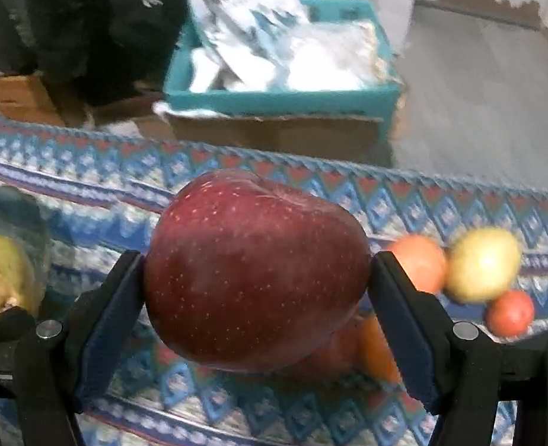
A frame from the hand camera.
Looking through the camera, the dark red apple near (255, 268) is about 9.1 centimetres away.
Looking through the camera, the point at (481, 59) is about 110.2 centimetres away.
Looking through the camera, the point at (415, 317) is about 8.4 centimetres away.
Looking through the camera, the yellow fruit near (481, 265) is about 28.0 centimetres away.
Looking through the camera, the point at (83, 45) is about 55.7 centimetres away.
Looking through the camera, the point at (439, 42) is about 115.3 centimetres away.
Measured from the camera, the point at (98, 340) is 7.6 centimetres away.
